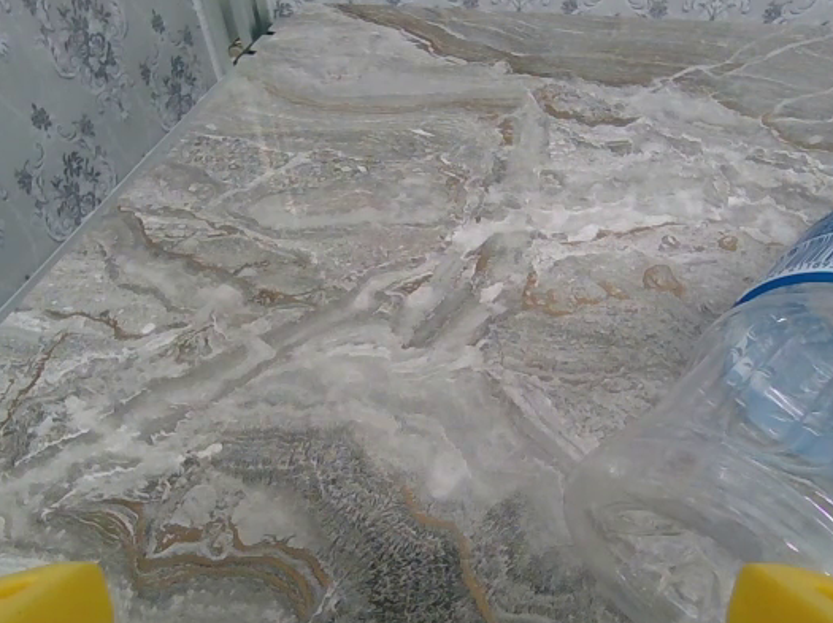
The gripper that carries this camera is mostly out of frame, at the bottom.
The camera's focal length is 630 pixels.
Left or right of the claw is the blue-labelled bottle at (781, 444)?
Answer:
Right
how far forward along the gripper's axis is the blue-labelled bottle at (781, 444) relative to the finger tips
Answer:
0.068 metres
